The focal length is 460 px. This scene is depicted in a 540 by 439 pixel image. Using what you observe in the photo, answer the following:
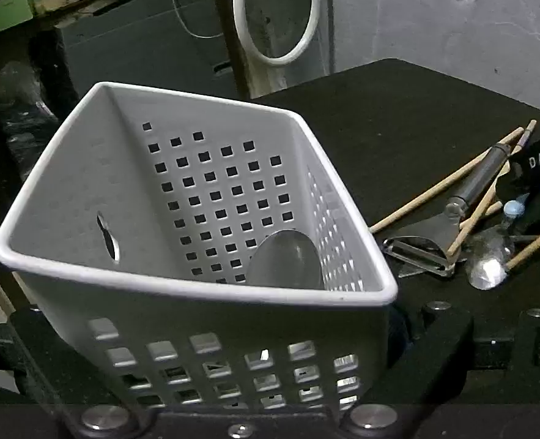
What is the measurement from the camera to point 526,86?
467mm

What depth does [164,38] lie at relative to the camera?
1123 millimetres

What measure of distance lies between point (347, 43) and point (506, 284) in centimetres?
64.7

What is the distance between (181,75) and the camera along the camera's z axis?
1182 millimetres

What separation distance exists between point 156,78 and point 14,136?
2.506 feet

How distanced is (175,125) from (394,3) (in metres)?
0.568

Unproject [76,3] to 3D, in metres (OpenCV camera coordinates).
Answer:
(-0.841, -0.930, 1.715)

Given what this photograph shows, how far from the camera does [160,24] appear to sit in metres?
1.106

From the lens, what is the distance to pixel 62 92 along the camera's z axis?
1612 millimetres

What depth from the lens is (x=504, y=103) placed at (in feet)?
1.593

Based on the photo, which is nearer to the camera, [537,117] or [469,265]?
[469,265]

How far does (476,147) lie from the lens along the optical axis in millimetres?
420

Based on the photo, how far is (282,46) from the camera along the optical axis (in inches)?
34.62

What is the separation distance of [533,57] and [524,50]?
0.050 ft

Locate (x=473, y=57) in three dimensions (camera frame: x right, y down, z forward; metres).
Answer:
(0.269, -0.204, 0.530)

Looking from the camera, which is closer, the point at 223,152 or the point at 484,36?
the point at 223,152

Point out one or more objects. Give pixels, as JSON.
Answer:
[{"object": "white perforated basket", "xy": [187, 182]}, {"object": "metal spoon", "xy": [285, 261]}]

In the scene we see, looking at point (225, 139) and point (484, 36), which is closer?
point (225, 139)
